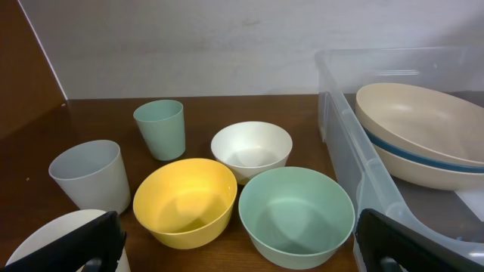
[request] L/R offset to the yellow bowl at column 185, row 193 from the tips? Report lengths in m.
[reply] 0.073 m to the left.
[request] How far do the fingertips need to slide left or right to match up with the blue bowl at column 395, row 150? Report lengths in m.
[reply] 0.185 m to the right.
